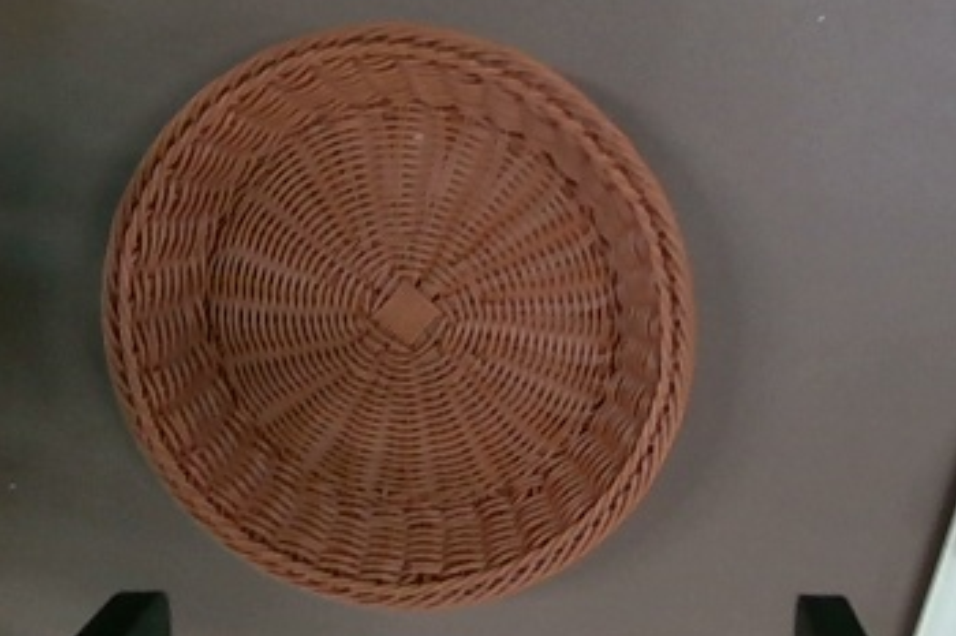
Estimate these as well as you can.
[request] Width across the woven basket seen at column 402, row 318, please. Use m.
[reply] 0.289 metres.
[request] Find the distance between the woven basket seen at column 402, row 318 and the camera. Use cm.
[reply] 55.5 centimetres.
